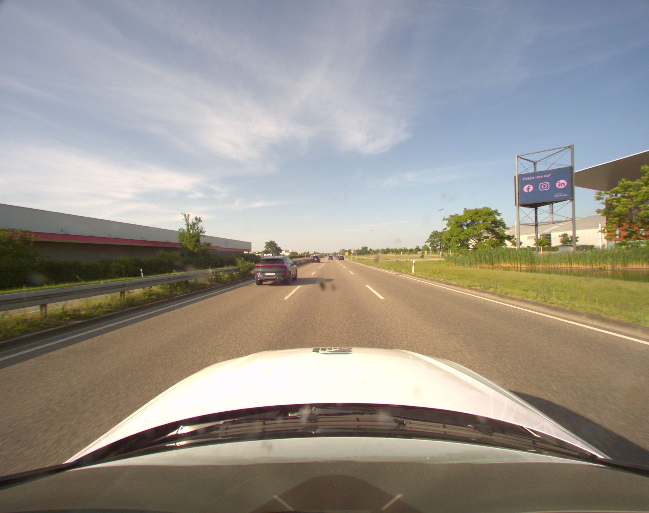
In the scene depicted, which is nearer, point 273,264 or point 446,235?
point 273,264

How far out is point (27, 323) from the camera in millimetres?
4860

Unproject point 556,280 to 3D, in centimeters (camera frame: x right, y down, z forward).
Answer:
(1203, 134, 1286)

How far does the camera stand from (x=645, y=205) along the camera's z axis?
2609 cm

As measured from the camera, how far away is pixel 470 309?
22.3 feet

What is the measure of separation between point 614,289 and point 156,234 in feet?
219

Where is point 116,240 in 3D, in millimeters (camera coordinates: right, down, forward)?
(-34172, -2264, 39105)

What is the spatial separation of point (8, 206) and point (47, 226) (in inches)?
174

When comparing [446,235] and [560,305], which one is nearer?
[560,305]

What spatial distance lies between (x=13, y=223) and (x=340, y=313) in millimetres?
45509

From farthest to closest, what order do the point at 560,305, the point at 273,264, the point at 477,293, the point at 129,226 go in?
the point at 129,226, the point at 273,264, the point at 477,293, the point at 560,305

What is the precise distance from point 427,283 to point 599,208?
3521cm

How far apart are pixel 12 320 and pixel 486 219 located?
4593cm

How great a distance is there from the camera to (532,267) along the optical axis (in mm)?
29221

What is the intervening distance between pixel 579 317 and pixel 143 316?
1084 cm

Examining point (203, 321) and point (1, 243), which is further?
point (1, 243)

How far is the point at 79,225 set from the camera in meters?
37.4

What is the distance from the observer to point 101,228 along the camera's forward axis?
40915 mm

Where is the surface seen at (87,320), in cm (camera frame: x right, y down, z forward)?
(-560, 149, 563)

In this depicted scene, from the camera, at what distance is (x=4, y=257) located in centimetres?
2226

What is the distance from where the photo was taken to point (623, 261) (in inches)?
906

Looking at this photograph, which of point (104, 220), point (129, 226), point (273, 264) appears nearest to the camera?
point (273, 264)

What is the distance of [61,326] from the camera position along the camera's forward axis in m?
5.18
